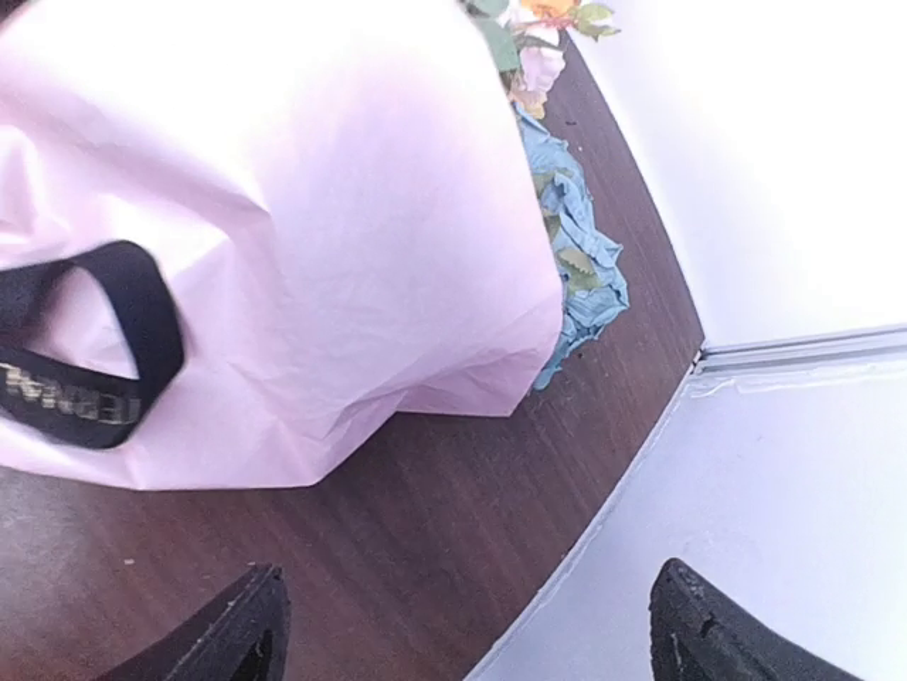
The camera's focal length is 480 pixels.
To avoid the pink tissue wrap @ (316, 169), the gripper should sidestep right.
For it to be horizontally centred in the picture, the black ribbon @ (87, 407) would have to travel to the right.
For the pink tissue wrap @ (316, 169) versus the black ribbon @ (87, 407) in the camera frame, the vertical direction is up.
